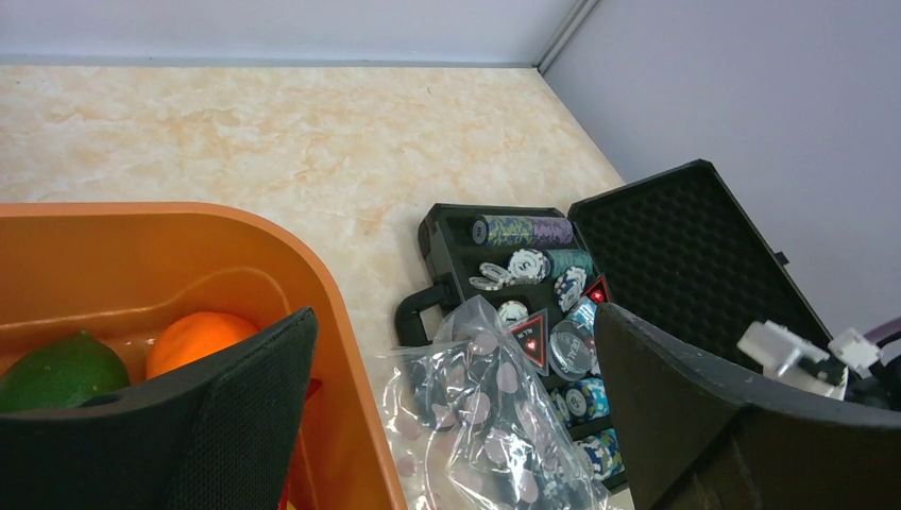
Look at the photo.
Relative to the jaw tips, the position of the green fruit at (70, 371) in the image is lower.
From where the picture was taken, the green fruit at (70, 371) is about 0.259 meters away.
